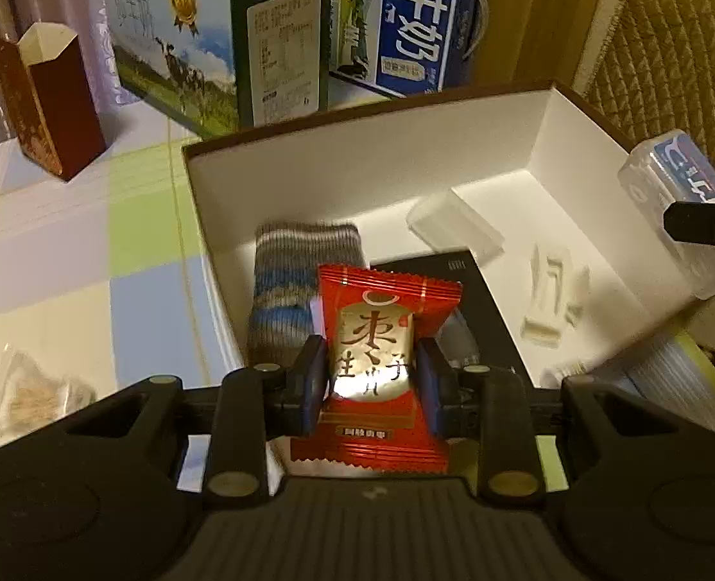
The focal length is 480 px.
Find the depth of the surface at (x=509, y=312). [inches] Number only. 15.0
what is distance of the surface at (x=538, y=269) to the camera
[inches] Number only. 14.9
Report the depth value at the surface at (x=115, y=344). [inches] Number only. 13.6
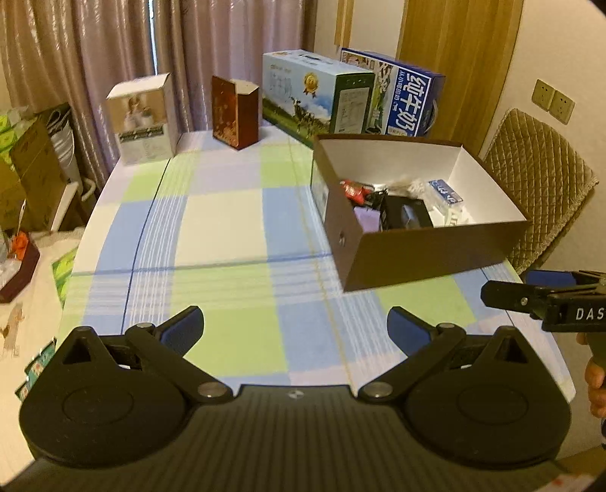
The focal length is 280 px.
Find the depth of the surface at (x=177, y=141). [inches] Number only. 25.4
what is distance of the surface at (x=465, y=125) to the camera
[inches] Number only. 33.3
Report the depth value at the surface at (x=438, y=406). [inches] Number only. 1.9
